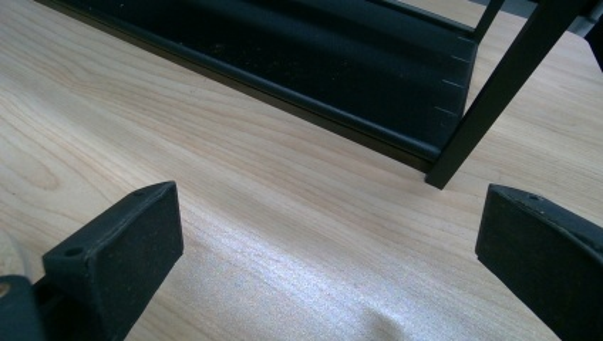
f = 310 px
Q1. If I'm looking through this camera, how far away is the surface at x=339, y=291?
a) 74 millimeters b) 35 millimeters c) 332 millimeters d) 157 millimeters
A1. d) 157 millimeters

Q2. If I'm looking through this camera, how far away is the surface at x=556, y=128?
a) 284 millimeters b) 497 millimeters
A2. a) 284 millimeters

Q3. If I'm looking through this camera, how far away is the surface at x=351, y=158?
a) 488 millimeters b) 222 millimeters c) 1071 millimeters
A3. b) 222 millimeters

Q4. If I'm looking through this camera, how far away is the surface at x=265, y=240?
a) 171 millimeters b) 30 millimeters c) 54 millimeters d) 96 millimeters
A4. a) 171 millimeters

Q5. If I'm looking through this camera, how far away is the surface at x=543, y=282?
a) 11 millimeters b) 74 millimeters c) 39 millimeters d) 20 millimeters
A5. b) 74 millimeters

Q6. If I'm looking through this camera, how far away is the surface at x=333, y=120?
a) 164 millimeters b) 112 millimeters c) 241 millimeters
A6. c) 241 millimeters

